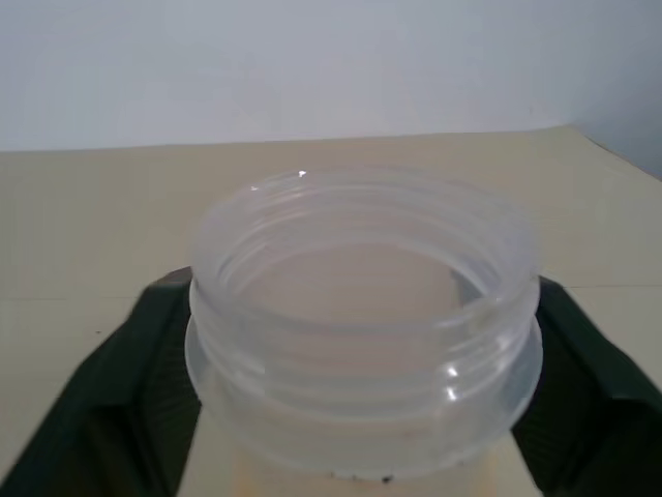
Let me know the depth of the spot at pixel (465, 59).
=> About 510 millimetres
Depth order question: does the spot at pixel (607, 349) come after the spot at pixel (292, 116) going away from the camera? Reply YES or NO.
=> NO
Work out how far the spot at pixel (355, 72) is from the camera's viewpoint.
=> About 516 millimetres
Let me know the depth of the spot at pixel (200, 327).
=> About 72 millimetres
